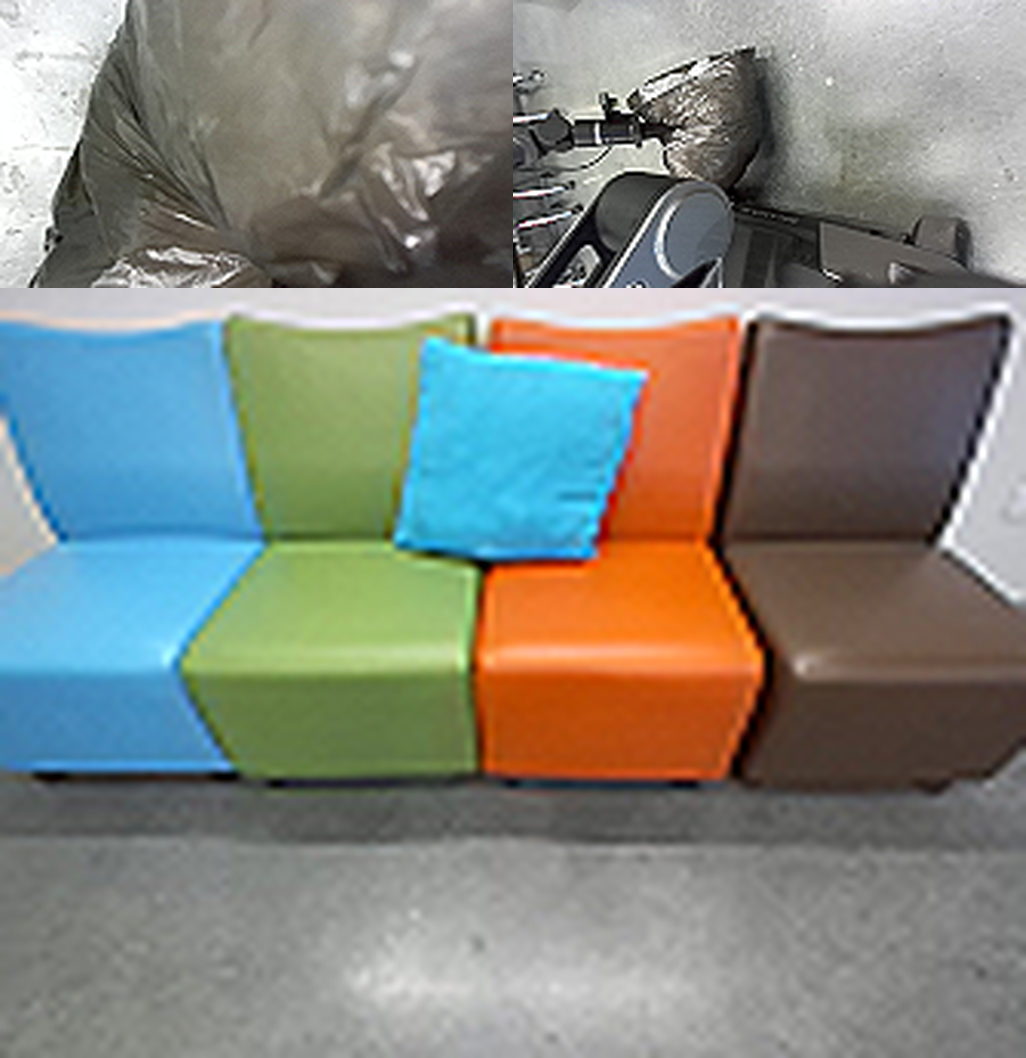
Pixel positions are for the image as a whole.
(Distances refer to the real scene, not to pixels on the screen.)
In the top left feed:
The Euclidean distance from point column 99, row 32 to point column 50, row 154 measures 116 mm.
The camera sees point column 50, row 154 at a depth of 245 mm.
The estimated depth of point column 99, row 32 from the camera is 237 mm.
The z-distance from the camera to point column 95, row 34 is 237 mm.
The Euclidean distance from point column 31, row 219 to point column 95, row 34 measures 176 mm.
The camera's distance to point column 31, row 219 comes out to 253 mm.
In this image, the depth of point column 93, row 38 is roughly 236 mm.
